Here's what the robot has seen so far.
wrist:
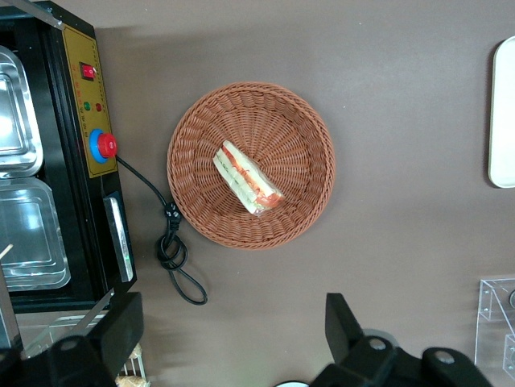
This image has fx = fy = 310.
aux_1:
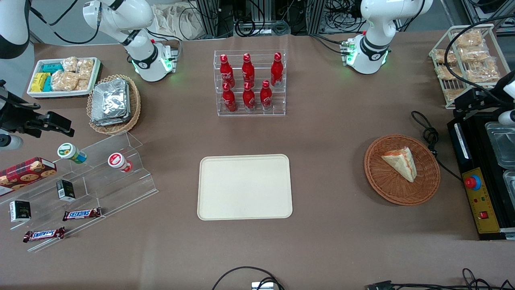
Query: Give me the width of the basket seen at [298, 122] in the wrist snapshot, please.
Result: 294 mm
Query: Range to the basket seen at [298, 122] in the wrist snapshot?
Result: 549 mm
